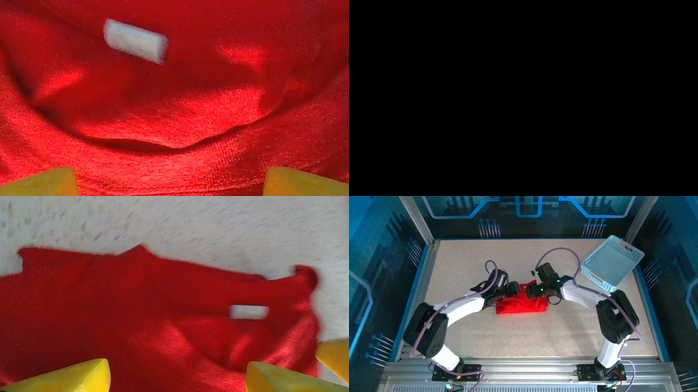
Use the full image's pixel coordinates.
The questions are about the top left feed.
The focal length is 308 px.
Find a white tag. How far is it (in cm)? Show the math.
Pixel: (136, 41)
Edge pixels: (130, 53), (138, 27)
Apparent size = sqrt((138 - 130)**2 + (53 - 27)**2) = 27 px
True size ~ 1.1 cm
Depth = focal length * true size / apparent size = 308 * 1.1 / 27 = 12.5 cm
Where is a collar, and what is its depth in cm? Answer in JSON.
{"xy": [173, 168], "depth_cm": 11.5}
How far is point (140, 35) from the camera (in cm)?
12.2
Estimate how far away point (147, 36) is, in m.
0.121
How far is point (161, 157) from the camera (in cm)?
11.5
